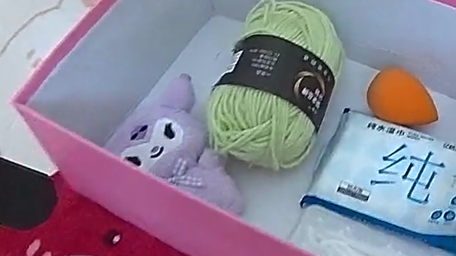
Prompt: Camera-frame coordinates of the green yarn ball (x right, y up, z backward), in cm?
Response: (1.6, 2.8, -39.8)

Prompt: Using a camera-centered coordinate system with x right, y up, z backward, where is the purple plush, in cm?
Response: (-5.5, -1.3, -41.6)

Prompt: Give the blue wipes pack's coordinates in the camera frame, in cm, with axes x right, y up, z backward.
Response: (10.4, -3.2, -40.2)

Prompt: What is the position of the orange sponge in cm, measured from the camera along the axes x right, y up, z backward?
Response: (10.5, 2.6, -42.9)

